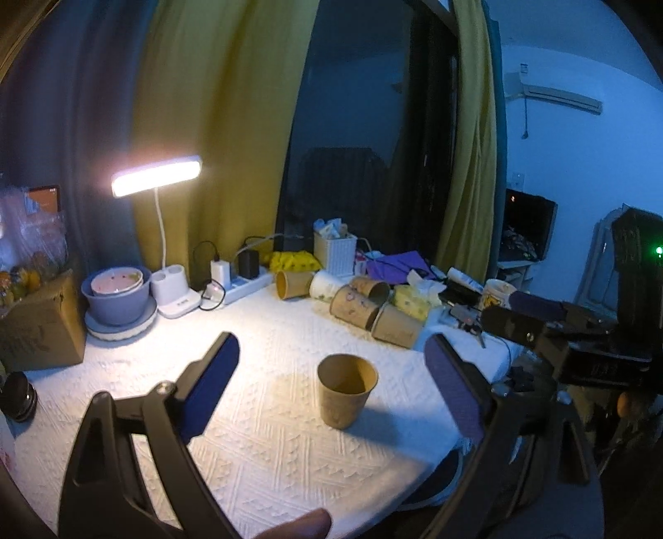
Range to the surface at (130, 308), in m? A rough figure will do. 0.36
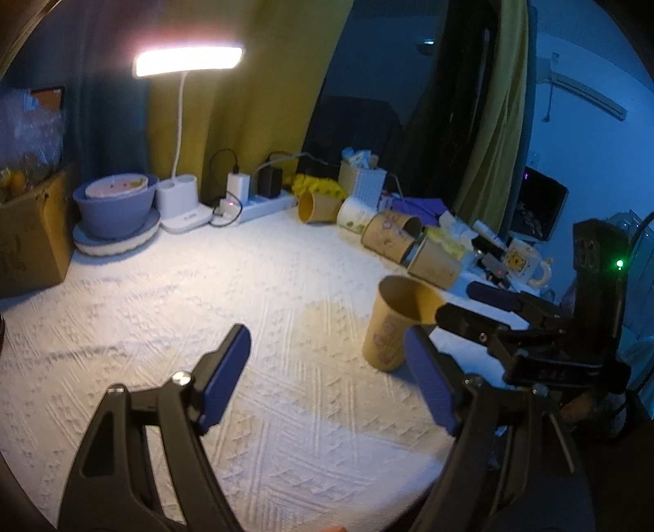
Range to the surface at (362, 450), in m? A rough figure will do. 0.16
